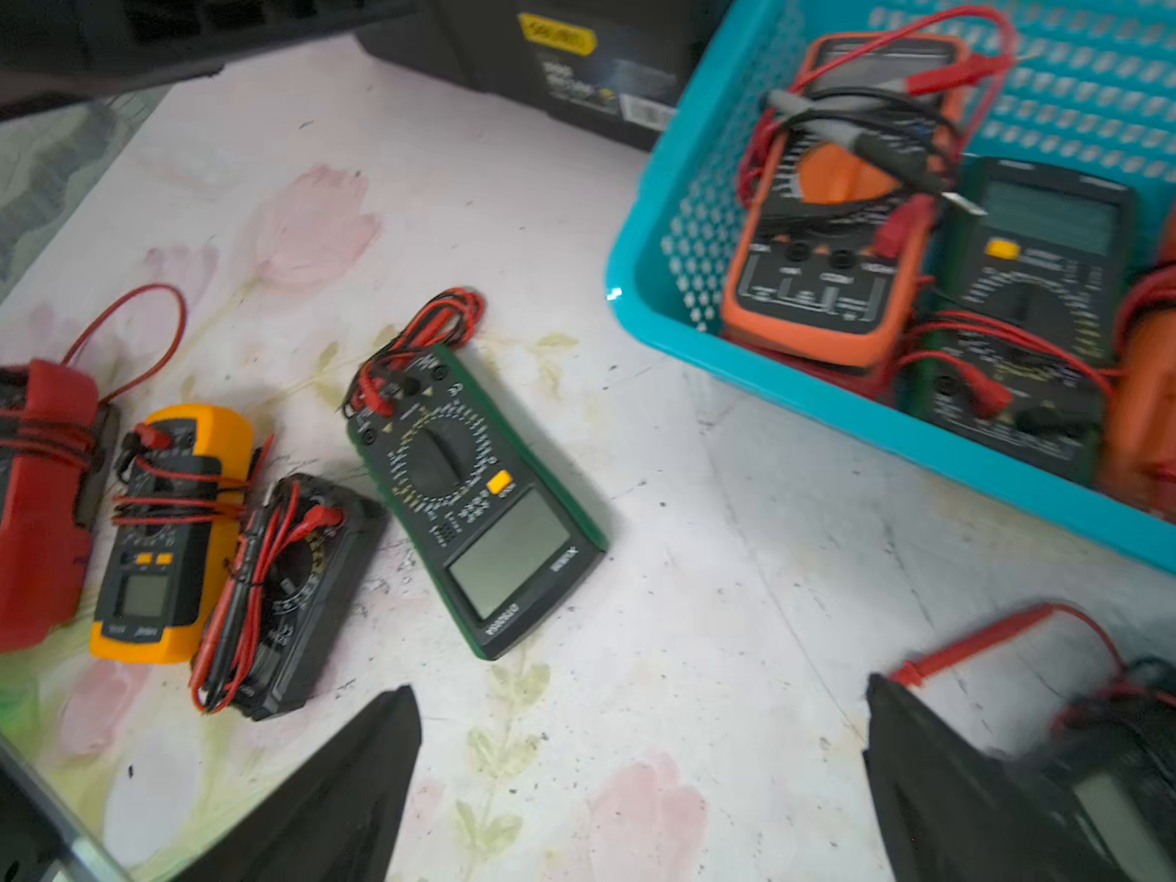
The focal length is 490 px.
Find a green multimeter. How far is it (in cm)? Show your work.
Pixel: (478, 497)
Endpoints: (386, 409), (552, 609)
Size in pixels = √((552 - 386)² + (609 - 409)²) = 260 px
Real size ≈ 15.5 cm
Depth = focal length · real size / size in pixels = 490 · 15.5 / 260 = 29.2 cm
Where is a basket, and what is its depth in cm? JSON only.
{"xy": [698, 348], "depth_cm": 19.5}
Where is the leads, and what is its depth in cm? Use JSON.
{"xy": [422, 320], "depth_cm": 33.8}
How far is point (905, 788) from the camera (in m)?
0.080
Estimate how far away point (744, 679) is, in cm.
25.6
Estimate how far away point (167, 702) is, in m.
0.305
